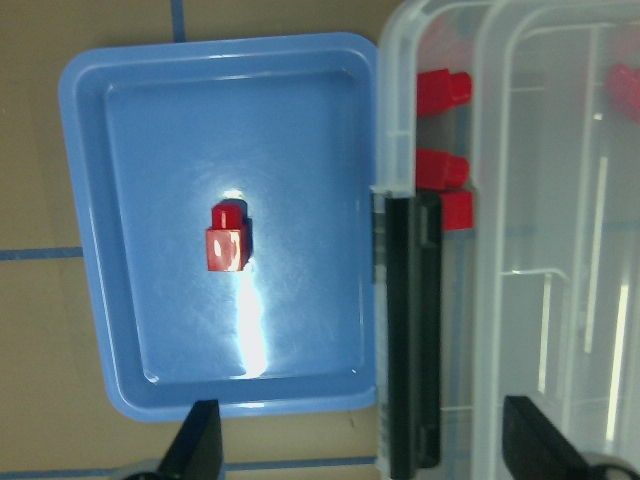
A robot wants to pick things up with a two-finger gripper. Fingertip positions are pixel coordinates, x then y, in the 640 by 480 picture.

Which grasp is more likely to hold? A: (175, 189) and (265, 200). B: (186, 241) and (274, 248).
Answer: B

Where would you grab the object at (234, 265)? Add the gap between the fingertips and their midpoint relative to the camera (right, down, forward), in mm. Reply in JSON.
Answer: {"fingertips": [[199, 234], [261, 233]], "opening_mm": 55, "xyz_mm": [-82, -7, 412]}

